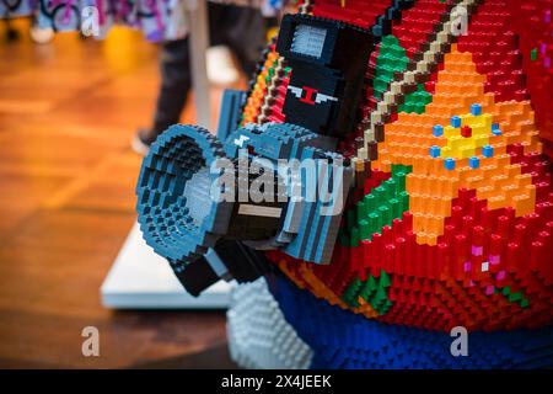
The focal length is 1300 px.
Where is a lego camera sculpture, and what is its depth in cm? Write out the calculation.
Pixel: (258, 153)
Edges: (175, 271), (369, 32)
Span in pixels = sqrt((369 - 175)**2 + (271 - 32)**2) = 308 px
Actual span ~ 43.1 cm
Depth = focal length * actual span / span in pixels = 1300 * 43.1 / 308 = 181.9 cm
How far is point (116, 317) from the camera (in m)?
2.677
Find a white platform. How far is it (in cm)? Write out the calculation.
Pixel: (152, 282)
Edges: (109, 270), (227, 304)
Span in pixels = sqrt((227 - 109)**2 + (304 - 270)**2) = 123 px
Actual span ~ 25.6 cm
Depth = focal length * actual span / span in pixels = 1300 * 25.6 / 123 = 270.6 cm
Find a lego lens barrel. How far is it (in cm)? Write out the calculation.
Pixel: (181, 195)
Edges: (180, 265), (182, 126)
Span in pixels = sqrt((182 - 180)**2 + (265 - 126)**2) = 139 px
Actual span ~ 19.6 cm
Depth = focal length * actual span / span in pixels = 1300 * 19.6 / 139 = 183.3 cm
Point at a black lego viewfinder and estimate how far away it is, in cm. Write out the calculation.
Pixel: (323, 72)
Edges: (318, 17), (328, 136)
Span in pixels = sqrt((328 - 318)**2 + (136 - 17)**2) = 119 px
Actual span ~ 16.8 cm
Depth = focal length * actual span / span in pixels = 1300 * 16.8 / 119 = 183.5 cm
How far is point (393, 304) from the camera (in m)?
1.899
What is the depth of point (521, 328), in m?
1.954
